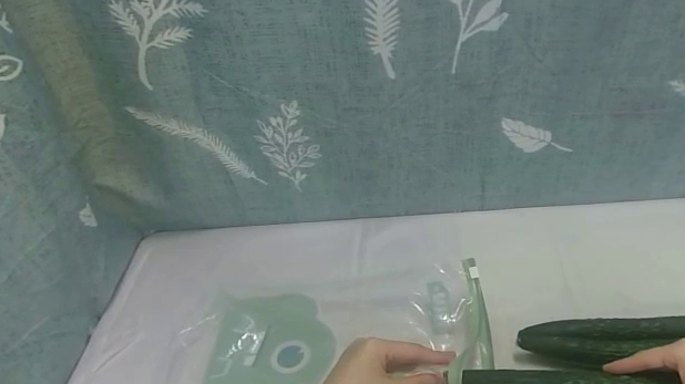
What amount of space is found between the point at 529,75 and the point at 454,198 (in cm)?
22.4

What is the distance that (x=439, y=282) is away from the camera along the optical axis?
2.044ft

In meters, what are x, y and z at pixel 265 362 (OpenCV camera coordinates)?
(-0.081, 0.208, 0.621)

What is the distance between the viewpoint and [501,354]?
577mm

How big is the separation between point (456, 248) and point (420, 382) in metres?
0.265

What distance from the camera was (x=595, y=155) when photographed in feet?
2.206

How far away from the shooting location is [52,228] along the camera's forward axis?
577mm

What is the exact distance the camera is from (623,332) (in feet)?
1.781

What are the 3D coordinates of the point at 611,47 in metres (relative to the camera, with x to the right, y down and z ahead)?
(0.293, -0.177, 0.563)

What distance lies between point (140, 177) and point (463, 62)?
42.2cm

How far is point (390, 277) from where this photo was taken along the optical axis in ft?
2.259

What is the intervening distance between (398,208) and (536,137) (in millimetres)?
221

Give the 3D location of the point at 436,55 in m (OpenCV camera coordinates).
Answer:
(0.101, -0.163, 0.580)

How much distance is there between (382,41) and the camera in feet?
1.855

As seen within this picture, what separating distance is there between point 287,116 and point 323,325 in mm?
273

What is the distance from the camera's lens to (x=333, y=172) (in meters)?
0.715

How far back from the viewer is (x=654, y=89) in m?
0.591
